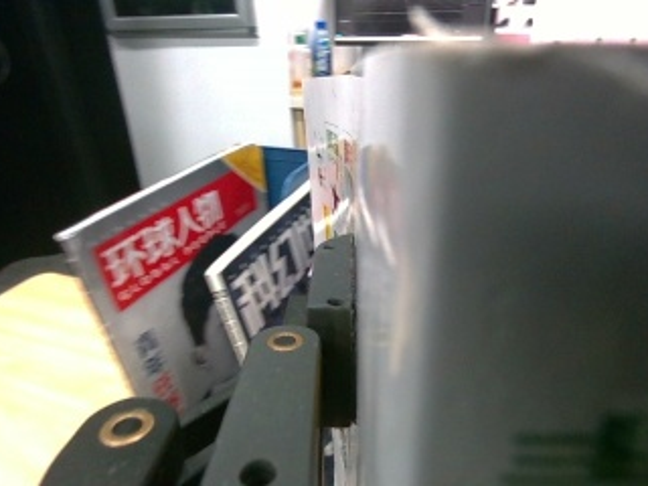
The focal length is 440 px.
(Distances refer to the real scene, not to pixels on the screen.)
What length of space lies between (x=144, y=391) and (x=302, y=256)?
0.493ft

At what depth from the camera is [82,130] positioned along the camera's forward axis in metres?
1.590

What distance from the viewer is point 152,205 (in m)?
0.324

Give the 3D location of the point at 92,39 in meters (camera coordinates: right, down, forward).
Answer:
(-0.754, -0.667, 1.482)

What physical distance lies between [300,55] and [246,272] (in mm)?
1441

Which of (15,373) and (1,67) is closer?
(15,373)

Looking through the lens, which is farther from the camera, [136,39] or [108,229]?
[136,39]

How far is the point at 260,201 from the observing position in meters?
0.452

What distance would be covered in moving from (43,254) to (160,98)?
2.568ft

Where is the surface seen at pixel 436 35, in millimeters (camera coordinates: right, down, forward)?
(432, -794, 1650)

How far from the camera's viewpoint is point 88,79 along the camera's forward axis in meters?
1.542

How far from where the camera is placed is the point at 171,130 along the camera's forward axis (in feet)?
5.901

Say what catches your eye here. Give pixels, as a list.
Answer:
- red title band (165, 252)

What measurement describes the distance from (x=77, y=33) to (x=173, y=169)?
1.896 feet

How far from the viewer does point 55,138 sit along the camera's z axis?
5.258 feet

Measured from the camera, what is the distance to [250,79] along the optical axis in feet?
5.178

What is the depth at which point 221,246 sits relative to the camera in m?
0.398

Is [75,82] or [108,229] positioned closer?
[108,229]
